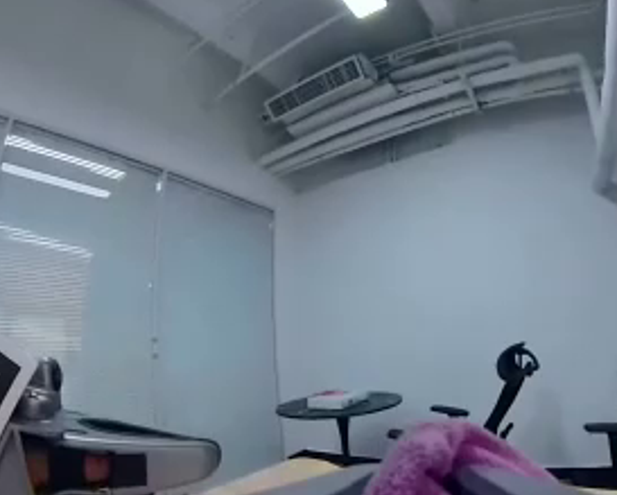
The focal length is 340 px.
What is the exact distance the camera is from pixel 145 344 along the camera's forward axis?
2251mm

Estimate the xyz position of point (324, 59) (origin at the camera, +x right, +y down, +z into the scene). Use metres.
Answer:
(0.060, -1.535, 2.740)

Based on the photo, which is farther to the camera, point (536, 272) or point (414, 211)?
point (414, 211)

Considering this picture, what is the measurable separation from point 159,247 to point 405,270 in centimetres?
176.5

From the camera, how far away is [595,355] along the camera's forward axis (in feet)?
4.82

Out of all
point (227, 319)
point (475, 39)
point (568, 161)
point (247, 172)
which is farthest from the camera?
point (247, 172)

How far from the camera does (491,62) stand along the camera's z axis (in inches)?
75.18

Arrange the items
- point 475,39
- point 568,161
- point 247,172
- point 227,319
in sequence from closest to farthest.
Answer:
1. point 568,161
2. point 475,39
3. point 227,319
4. point 247,172

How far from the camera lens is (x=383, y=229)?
269.1 centimetres

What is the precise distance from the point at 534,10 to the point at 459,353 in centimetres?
250.9

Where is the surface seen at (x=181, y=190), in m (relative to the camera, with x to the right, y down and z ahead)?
(-0.956, -0.427, 2.684)

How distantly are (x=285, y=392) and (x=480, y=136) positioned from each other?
8.746 feet

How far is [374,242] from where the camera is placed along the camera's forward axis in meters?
2.71

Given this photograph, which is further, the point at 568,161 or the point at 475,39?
the point at 475,39

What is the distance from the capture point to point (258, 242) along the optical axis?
3090 millimetres

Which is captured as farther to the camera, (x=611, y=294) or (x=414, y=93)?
(x=414, y=93)

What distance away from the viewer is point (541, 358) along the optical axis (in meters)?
1.69

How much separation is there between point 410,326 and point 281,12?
2463 millimetres

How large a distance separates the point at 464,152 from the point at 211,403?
266.0 cm

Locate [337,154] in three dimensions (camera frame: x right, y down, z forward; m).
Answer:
(0.230, -0.802, 2.983)

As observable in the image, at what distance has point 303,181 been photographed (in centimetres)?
341.5

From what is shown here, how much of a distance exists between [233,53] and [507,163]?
7.339ft

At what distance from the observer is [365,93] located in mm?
2410
